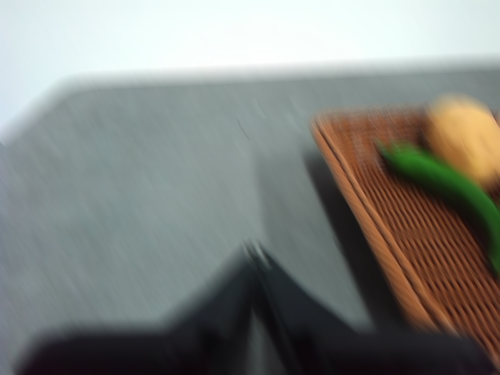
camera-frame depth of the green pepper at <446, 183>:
0.314 m
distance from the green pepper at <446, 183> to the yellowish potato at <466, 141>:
0.044 m
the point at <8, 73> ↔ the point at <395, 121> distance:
0.721 m
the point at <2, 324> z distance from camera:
0.247 m
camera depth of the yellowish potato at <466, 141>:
0.318 m
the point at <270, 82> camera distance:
0.691 m
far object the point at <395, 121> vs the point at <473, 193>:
the point at <395, 121>
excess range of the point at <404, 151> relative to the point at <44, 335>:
0.107 m
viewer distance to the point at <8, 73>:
0.693 m
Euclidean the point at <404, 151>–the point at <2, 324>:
0.360 m
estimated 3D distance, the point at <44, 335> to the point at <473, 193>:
0.340 m
